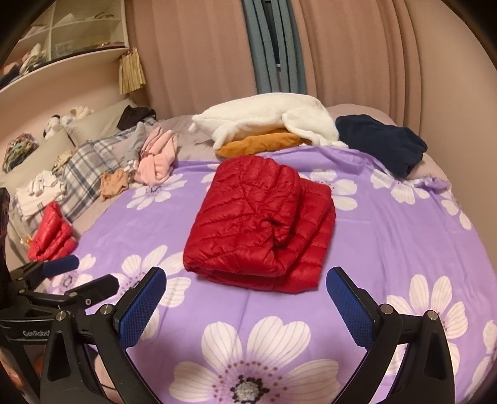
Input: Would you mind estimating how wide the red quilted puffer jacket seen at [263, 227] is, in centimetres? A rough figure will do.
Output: About 24 centimetres, judging by the image.
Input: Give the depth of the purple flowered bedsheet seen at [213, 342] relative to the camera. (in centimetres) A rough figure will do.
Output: It's roughly 25 centimetres from the lens.
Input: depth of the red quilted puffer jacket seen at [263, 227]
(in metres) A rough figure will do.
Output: I'd say 0.28 metres.
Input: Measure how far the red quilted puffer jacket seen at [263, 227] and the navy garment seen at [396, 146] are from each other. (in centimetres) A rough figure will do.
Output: Close to 53 centimetres.
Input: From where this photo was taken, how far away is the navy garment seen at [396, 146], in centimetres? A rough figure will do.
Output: Close to 44 centimetres.
